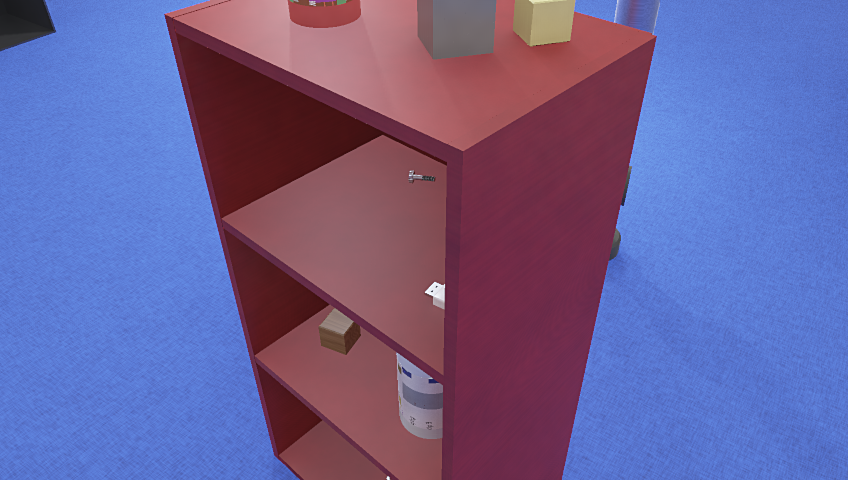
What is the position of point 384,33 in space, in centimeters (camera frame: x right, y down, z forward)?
(-2.7, -14.1, 46.2)

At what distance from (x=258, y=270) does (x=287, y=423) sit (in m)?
0.241

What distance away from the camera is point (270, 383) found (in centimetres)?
75.3

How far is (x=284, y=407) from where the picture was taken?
79.2 cm

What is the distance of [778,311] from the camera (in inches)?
40.48

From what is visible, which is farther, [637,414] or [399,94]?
[637,414]

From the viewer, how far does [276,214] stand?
1.983 feet

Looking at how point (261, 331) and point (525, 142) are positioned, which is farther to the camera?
point (261, 331)

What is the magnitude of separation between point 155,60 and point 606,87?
1.614 m

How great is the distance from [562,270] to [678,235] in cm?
75.0

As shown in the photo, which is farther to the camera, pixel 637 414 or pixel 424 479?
pixel 637 414

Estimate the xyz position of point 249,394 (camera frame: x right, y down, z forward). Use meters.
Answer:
(-0.236, 0.209, 0.912)

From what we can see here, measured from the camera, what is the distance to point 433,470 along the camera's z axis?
0.605 m

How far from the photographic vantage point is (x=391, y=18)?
1.588ft

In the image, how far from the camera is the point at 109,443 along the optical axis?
33.57 inches

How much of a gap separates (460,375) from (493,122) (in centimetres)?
17.9

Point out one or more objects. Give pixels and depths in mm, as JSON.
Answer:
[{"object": "block", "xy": [338, 332], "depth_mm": 695}]

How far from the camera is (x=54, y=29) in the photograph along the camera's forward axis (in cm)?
192.0
